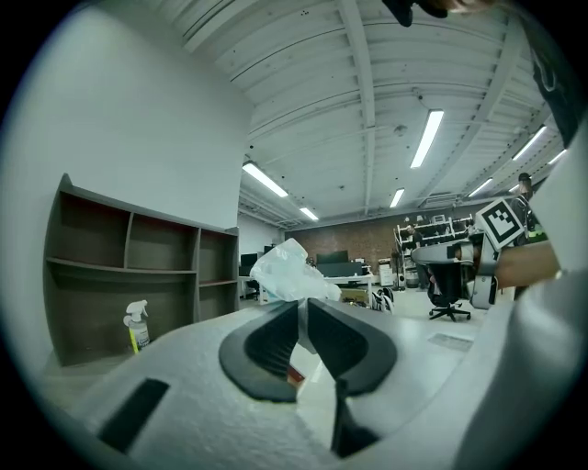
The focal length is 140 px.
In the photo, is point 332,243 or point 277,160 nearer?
point 277,160

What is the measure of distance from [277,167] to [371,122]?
1.825 metres

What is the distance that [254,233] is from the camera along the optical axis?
4820mm

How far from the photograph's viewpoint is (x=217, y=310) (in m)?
0.714

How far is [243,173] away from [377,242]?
15.533ft

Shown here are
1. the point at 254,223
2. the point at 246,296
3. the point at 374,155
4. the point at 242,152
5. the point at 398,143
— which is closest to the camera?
the point at 242,152

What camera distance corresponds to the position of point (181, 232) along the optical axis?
0.608 meters

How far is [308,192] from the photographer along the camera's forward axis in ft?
11.865

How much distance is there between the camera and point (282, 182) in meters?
3.095

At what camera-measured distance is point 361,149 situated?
6.973 feet

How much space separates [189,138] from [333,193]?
3549 mm

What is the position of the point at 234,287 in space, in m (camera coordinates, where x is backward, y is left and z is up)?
(-0.796, 0.384, -0.339)

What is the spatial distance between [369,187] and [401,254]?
2415mm

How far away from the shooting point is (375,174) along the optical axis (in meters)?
2.847

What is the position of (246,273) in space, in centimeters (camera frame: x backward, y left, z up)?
(-330.4, 124.0, -99.0)

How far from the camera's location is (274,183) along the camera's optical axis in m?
2.325

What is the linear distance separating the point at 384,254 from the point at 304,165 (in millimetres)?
4038

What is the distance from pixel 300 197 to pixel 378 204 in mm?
2823

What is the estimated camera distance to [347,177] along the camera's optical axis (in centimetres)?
299.4

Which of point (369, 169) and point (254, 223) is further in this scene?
point (254, 223)

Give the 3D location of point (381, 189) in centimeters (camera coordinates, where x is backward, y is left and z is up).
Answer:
(-347.1, -241.7, 125.4)

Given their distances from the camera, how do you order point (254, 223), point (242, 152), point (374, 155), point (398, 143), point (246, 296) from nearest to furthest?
1. point (242, 152)
2. point (398, 143)
3. point (374, 155)
4. point (246, 296)
5. point (254, 223)

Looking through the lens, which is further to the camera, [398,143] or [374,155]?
[374,155]
